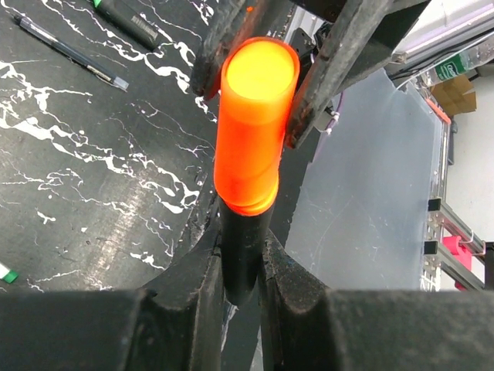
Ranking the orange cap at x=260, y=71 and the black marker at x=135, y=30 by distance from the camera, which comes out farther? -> Looks like the black marker.
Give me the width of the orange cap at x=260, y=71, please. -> roughly 1.5 centimeters
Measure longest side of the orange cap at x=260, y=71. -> It's 4.4 centimeters long.
